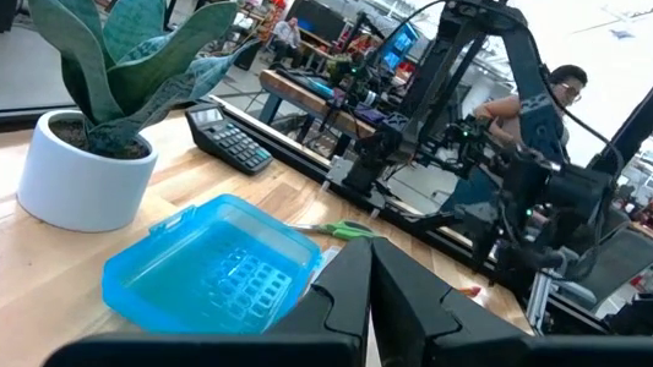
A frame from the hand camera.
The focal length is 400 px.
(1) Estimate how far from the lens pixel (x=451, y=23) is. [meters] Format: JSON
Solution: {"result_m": 0.632}
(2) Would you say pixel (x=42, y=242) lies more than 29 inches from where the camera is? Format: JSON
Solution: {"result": false}
